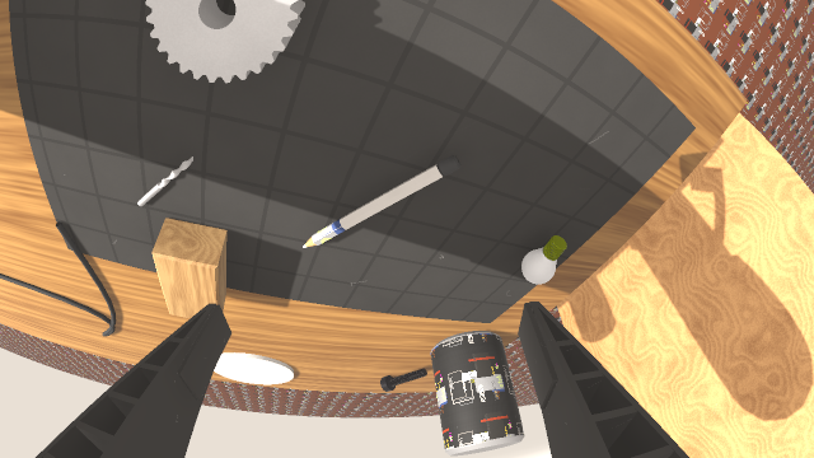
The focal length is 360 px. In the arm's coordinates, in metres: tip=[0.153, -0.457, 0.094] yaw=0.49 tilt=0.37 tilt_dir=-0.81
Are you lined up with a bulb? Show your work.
Bulb: at (543, 261)
Where the gripper would land: (359, 166)
Gap right in the image ~ 0.105 m
Gap up in the image ~ -0.074 m
Image right, in the arm's axes = (cos(yaw), sin(yaw)) = (cos(0.49), sin(0.49)) = (0.882, 0.471)
Image up, in the arm's axes = (-sin(yaw), cos(yaw)) = (-0.471, 0.882)
Move = gap right * image right + gap up * image up = 0.105 * (0.882, 0.471) + (-0.074) * (-0.471, 0.882) = (0.127, -0.016) m
New position = tip + move = (0.153, -0.457) + (0.127, -0.016) = (0.280, -0.473) m
Distance to move = sqrt(0.127**2 + (-0.016)**2) = 0.128 m
Lined up (within 0.02 m)? 0.128 >= 0.02, so no
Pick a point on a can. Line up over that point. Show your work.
Can: at (475, 393)
Where the gripper would land: (359, 166)
Gap right in the image ~ 0.068 m
Gap up in the image ~ -0.202 m
Image right, in the arm's axes = (cos(yaw), sin(yaw)) = (cos(0.49), sin(0.49)) = (0.882, 0.471)
Image up, in the arm's axes = (-sin(yaw), cos(yaw)) = (-0.471, 0.882)
Move = gap right * image right + gap up * image up = 0.068 * (0.882, 0.471) + (-0.202) * (-0.471, 0.882) = (0.155, -0.146) m
New position = tip + move = (0.153, -0.457) + (0.155, -0.146) = (0.308, -0.603) m
Distance to move = sqrt(0.155**2 + (-0.146)**2) = 0.213 m
Lined up before the move (within 0.02 m)? 0.213 >= 0.02, so no
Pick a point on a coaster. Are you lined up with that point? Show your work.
Coaster: at (253, 369)
Where the gripper would land: (359, 166)
Gap right in the image ~ -0.156 m
Gap up in the image ~ -0.254 m
Image right, in the arm's axes = (cos(yaw), sin(yaw)) = (cos(0.49), sin(0.49)) = (0.882, 0.471)
Image up, in the arm's axes = (-sin(yaw), cos(yaw)) = (-0.471, 0.882)
Move = gap right * image right + gap up * image up = -0.156 * (0.882, 0.471) + (-0.254) * (-0.471, 0.882) = (-0.018, -0.298) m
New position = tip + move = (0.153, -0.457) + (-0.018, -0.298) = (0.135, -0.755) m
Distance to move = sqrt((-0.018)**2 + (-0.298)**2) = 0.299 m
Lined up (within 0.02 m)? 0.299 >= 0.02, so no
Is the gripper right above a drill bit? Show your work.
Drill bit: at (164, 182)
Where the gripper would land: (359, 166)
Gap right in the image ~ -0.100 m
Gap up in the image ~ 0.010 m, after correcting for the viewing angle (in raw pixels, the point is below the landing spot)
Image right, in the arm's axes = (cos(yaw), sin(yaw)) = (cos(0.49), sin(0.49)) = (0.882, 0.471)
Image up, in the arm's axes = (-sin(yaw), cos(yaw)) = (-0.471, 0.882)
Move = gap right * image right + gap up * image up = -0.100 * (0.882, 0.471) + 0.010 * (-0.471, 0.882) = (-0.093, -0.038) m
New position = tip + move = (0.153, -0.457) + (-0.093, -0.038) = (0.060, -0.495) m
Distance to move = sqrt((-0.093)**2 + (-0.038)**2) = 0.100 m
Lined up (within 0.02 m)? 0.100 >= 0.02, so no
